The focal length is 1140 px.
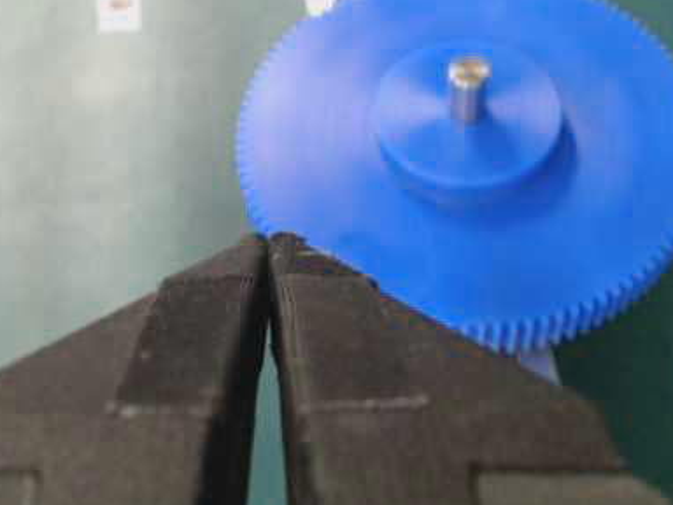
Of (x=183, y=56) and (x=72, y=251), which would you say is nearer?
(x=72, y=251)

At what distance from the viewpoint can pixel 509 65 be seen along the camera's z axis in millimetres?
372

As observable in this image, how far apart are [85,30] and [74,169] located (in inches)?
2.91

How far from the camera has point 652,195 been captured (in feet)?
1.16

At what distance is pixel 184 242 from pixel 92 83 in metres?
0.09

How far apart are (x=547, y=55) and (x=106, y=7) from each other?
0.660 ft

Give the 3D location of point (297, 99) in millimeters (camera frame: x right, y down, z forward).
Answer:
(-13, -52, 384)

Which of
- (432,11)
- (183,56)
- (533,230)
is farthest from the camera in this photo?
(183,56)

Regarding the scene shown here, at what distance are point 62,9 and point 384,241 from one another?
21.6 centimetres

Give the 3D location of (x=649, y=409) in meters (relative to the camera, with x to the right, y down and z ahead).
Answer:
(0.100, 0.050, 0.370)

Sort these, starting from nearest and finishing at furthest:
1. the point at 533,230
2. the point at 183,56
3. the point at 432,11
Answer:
the point at 533,230
the point at 432,11
the point at 183,56

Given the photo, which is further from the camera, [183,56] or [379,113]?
[183,56]

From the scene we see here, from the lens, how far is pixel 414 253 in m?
0.35

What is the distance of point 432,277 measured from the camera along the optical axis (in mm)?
344

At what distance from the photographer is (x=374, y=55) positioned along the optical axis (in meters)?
0.39

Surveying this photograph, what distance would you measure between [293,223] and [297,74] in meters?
0.06

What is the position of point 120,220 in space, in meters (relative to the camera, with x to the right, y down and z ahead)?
(-0.081, -0.012, 0.426)

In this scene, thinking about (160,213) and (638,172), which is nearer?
(638,172)

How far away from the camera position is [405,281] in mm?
345

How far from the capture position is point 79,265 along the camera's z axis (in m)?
0.42

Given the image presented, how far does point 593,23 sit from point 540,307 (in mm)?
114

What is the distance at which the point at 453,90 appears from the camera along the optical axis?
35.0 cm

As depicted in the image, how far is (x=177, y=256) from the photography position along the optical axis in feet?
1.36
